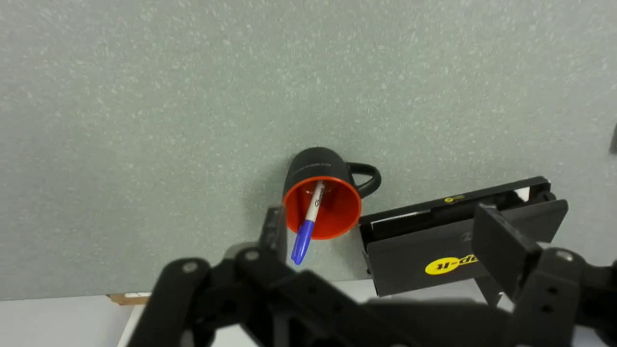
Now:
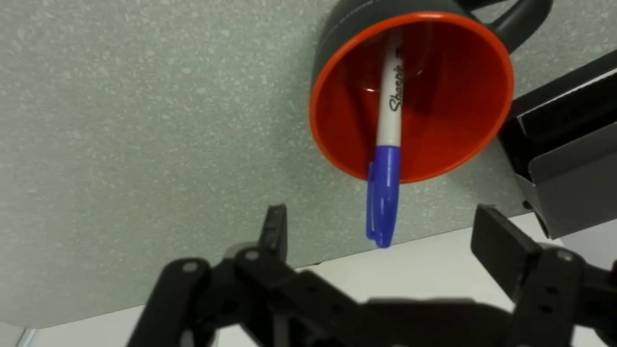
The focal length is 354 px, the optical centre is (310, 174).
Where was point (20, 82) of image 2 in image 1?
[119, 131]
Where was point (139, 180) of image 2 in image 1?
[151, 202]
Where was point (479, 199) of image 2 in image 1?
[346, 264]
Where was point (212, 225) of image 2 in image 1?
[181, 243]
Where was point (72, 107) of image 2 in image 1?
[140, 152]
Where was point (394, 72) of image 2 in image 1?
[320, 190]
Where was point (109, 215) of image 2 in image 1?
[113, 219]
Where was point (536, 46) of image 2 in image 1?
[382, 193]
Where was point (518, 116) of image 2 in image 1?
[371, 222]
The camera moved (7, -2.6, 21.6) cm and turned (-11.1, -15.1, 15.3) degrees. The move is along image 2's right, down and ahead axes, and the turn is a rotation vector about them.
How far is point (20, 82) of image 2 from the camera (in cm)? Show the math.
Same point in image 1: (119, 131)
Lens distortion: small
Corrected for the turn = (119, 131) rotated by (11.1, 15.1, -15.3) degrees = (210, 105)
Parallax in x = 210 − 20 = 190 px
Pixels from centre = 210 − 310 = -100 px
Depth = (focal length × move right − pixels from centre × move ahead) ÷ parallax = (354 × 7 − (-100) × 21.6) ÷ 190 = (2478 − (-2160)) ÷ 190 = 4638 ÷ 190 = 24.4 cm
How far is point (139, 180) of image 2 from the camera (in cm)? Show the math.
Same point in image 1: (151, 202)
Lens distortion: small
Corrected for the turn = (151, 202) rotated by (11.1, 15.1, -15.3) degrees = (256, 160)
Parallax in x = 256 − 139 = 117 px
Pixels from centre = 256 − 310 = -54 px
Depth = (focal length × move right − pixels from centre × move ahead) ÷ parallax = (354 × 7 − (-54) × 21.6) ÷ 117 = (2478 − (-1166.4)) ÷ 117 = 3644.4 ÷ 117 = 31.1 cm
